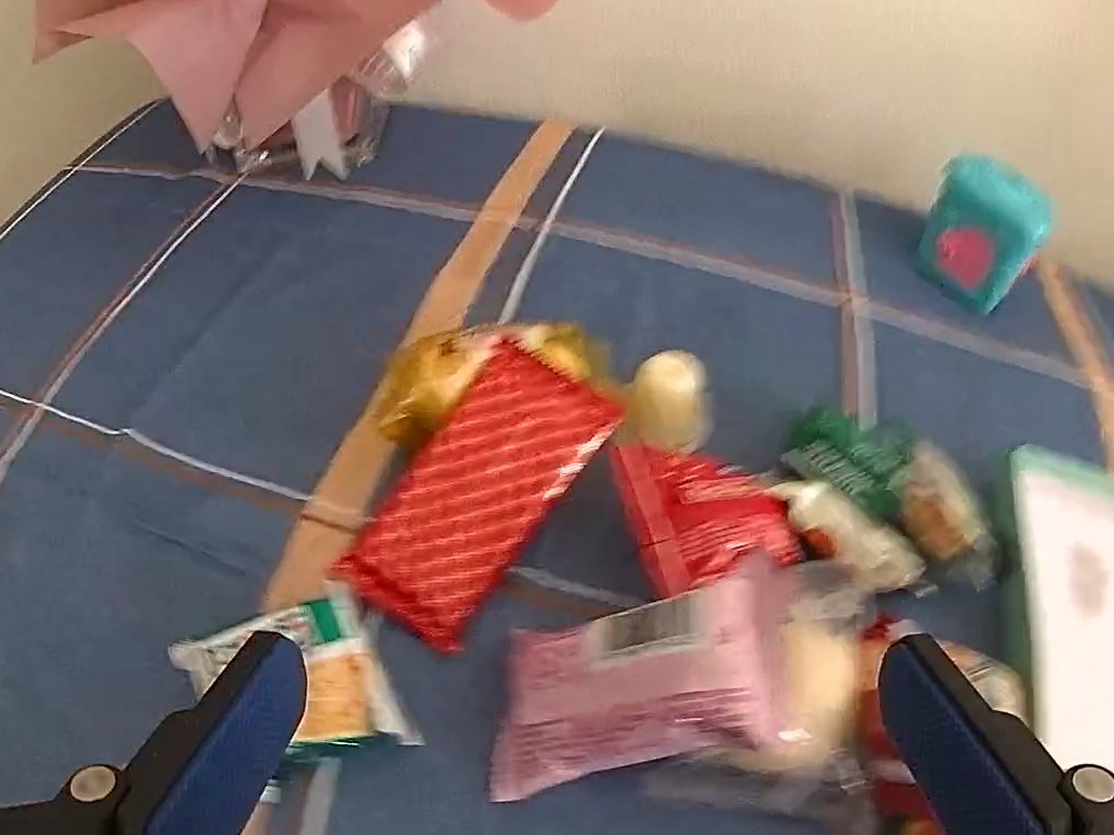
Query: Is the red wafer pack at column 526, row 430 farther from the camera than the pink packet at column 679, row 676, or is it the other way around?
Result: the red wafer pack
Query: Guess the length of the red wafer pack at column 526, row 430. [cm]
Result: 11.6 cm
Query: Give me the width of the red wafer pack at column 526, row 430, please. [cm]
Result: 5.6 cm
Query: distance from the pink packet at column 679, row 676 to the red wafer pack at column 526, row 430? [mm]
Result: 119 mm
